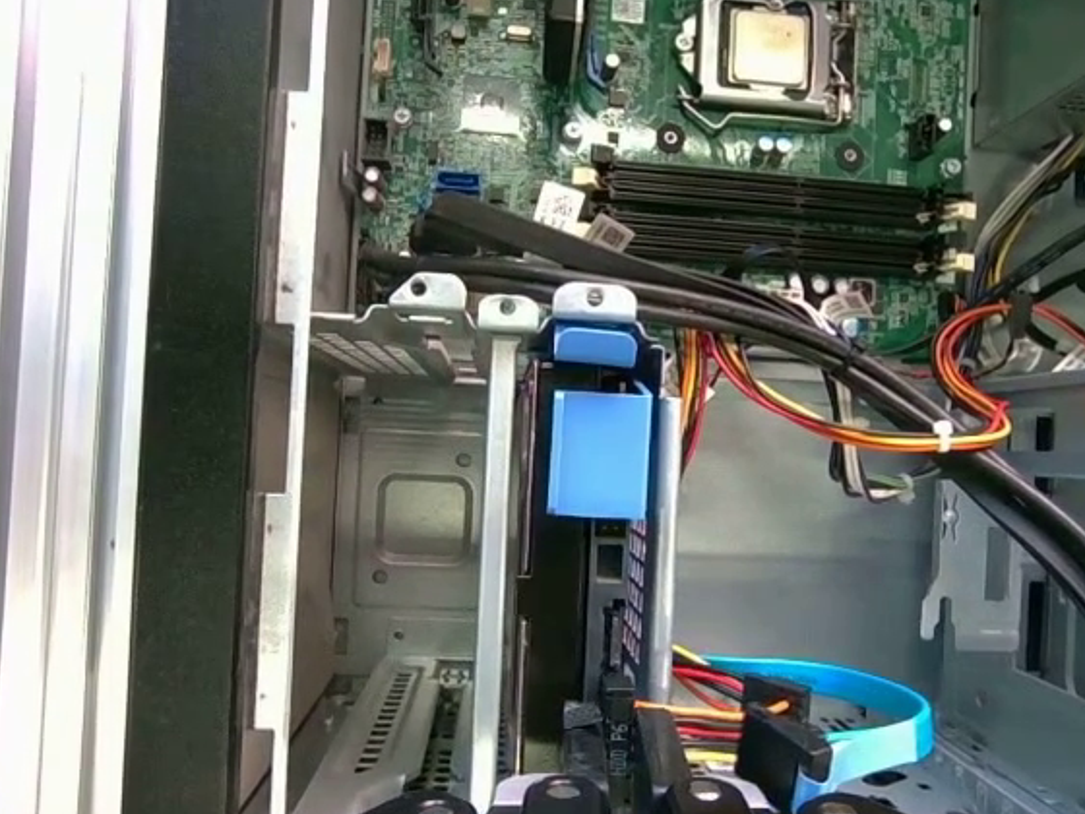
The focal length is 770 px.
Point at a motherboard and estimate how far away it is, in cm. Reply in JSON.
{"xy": [768, 113], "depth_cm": 30.7}
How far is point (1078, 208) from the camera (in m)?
0.329
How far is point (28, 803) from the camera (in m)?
0.297
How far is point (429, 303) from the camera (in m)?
0.154
